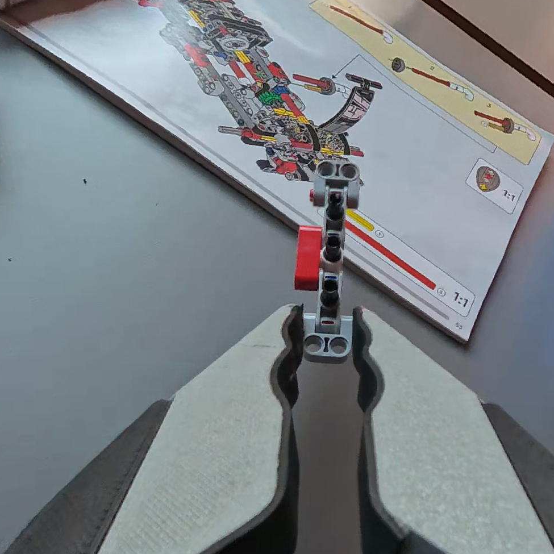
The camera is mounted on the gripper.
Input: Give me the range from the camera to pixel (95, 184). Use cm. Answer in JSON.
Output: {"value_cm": 20.5}
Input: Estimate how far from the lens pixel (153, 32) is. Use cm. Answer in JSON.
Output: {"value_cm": 26.1}
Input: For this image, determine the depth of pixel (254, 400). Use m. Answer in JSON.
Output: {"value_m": 0.093}
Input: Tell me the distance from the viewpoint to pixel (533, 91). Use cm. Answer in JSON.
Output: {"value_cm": 35.9}
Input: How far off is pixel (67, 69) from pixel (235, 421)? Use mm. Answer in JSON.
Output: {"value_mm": 205}
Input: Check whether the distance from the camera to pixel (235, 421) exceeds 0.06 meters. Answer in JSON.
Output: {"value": true}
